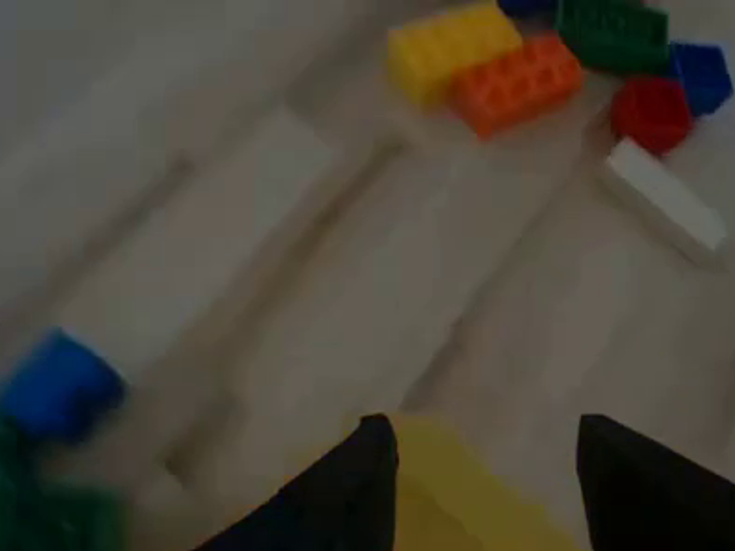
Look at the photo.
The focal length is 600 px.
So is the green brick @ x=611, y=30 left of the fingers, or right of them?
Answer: Right
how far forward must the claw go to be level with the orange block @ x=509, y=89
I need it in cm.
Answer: About 22.7 centimetres
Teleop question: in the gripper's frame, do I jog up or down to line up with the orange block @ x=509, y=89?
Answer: Up
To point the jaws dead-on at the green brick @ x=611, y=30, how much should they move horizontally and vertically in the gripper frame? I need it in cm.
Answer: 8.4 centimetres to the right; 10.2 centimetres up
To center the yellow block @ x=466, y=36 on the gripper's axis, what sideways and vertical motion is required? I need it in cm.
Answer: 0.4 centimetres to the right; 9.6 centimetres up
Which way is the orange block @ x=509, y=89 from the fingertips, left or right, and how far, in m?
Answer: 0.025 metres to the right
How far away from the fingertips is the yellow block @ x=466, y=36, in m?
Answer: About 0.261 metres
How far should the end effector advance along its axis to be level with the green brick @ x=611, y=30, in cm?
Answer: About 26.5 centimetres
